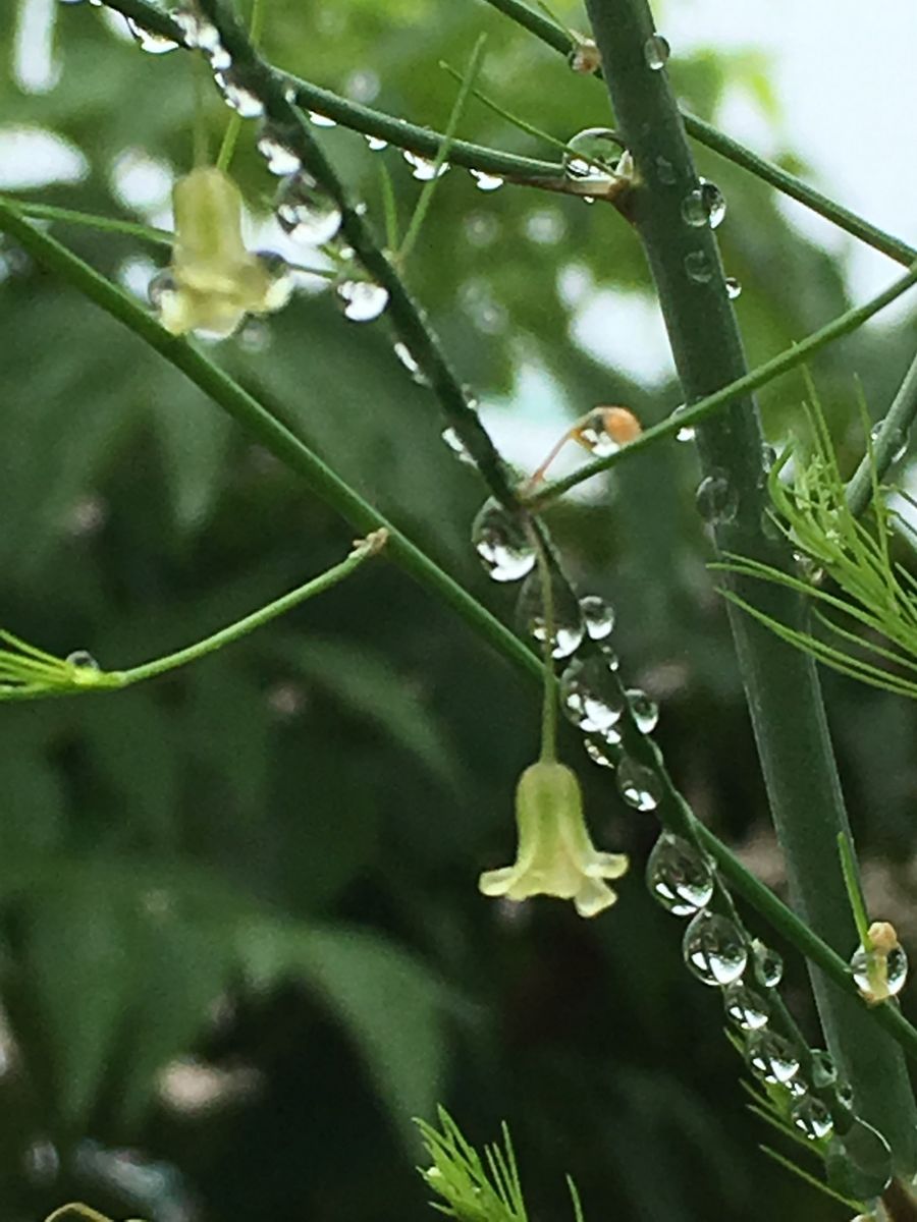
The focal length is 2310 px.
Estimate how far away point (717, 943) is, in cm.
9.0
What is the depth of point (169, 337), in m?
0.079
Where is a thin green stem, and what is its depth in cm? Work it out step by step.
Location: (258, 615)
Opposite edges: (126, 685), (385, 539)
Apparent size = √((385 − 126)² + (685 − 539)²) = 297 px
True size ≈ 1.0 cm
Distance from the camera = focal length × true size ÷ apparent size = 2310 × 1.0 ÷ 297 = 7.8 cm
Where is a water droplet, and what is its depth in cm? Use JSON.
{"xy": [561, 613], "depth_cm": 8.7}
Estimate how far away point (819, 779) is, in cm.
9.3
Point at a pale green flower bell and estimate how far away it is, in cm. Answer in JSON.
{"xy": [214, 262], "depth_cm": 8.2}
